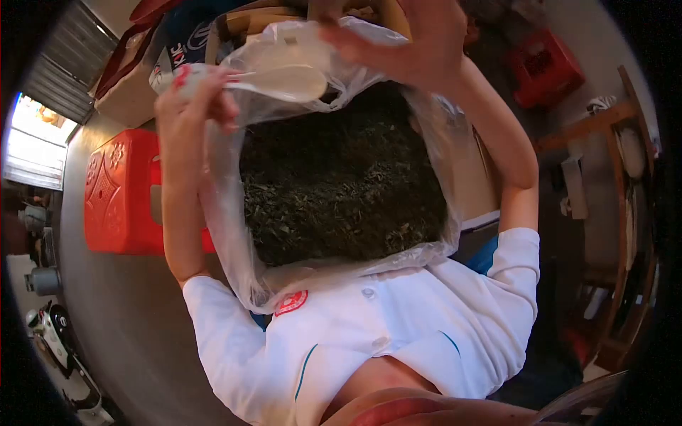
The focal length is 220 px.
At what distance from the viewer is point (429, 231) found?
0.258 meters

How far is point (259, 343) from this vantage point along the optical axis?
19.4 cm

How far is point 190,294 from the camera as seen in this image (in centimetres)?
24.4

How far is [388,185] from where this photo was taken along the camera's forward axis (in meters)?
0.268

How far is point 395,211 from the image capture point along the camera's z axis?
25.0cm

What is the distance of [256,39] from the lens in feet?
0.516

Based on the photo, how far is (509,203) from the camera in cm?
22.0
